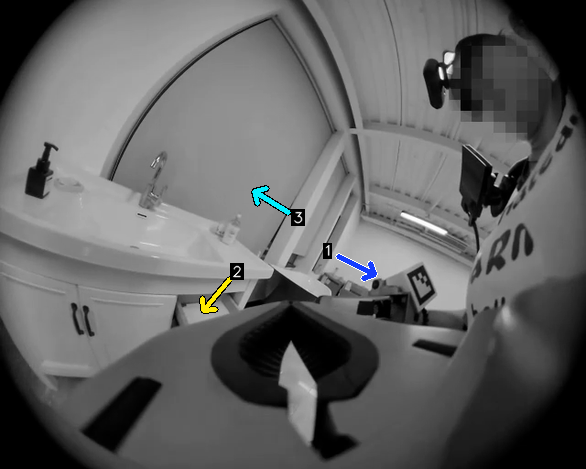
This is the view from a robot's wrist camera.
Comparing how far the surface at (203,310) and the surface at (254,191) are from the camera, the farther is the surface at (254,191).
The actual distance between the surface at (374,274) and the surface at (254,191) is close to 3.8 meters.
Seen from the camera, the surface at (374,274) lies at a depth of 3.5 meters.
